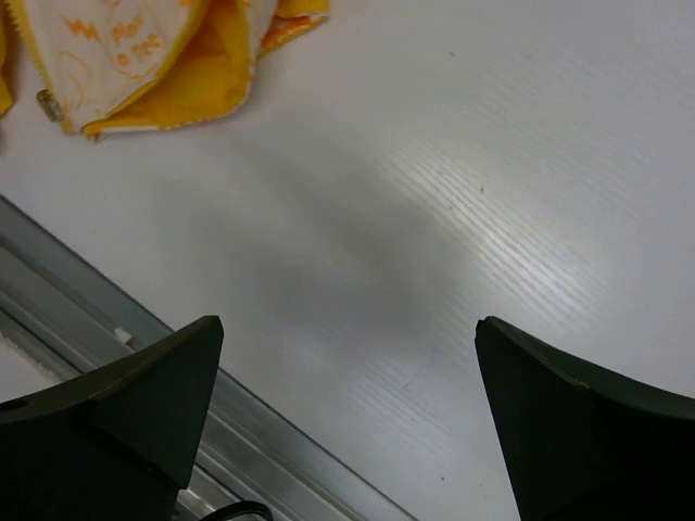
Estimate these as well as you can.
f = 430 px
1. Estimate, in the real 3D scene, the distance from the spot at pixel (x=34, y=351) to the spot at pixel (x=141, y=127). (in mm) Answer in JSON.
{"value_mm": 179}
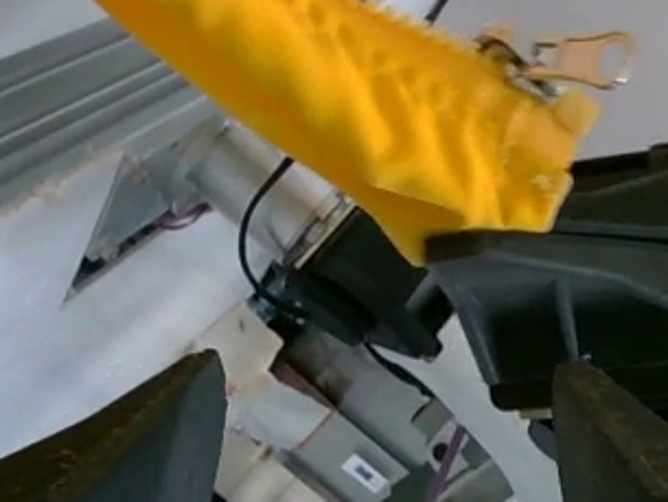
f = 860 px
2. Estimate, in the real 3D scene, the distance from the spot at pixel (x=263, y=14) to the spot at pixel (x=329, y=465). (in mm) Answer in JSON.
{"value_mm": 6527}
